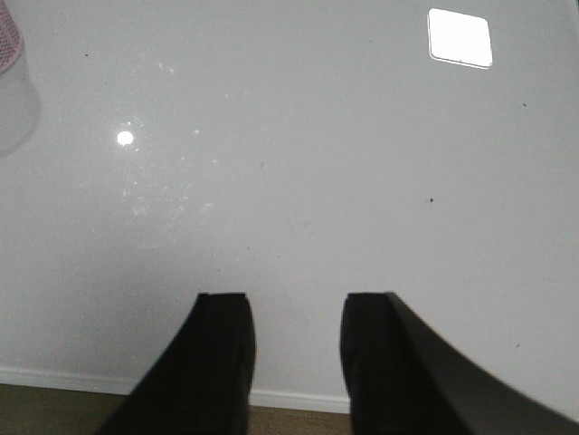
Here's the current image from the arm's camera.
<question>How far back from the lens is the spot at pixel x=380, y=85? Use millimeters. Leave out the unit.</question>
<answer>435</answer>
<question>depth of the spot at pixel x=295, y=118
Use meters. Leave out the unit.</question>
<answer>0.402</answer>
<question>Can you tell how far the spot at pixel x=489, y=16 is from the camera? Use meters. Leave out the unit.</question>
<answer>0.503</answer>
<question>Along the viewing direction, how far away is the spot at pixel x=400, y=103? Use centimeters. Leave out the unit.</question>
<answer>42.9</answer>
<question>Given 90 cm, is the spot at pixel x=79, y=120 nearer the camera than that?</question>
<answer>Yep</answer>
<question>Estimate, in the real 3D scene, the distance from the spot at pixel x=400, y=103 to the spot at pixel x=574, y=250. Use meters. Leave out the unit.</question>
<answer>0.201</answer>
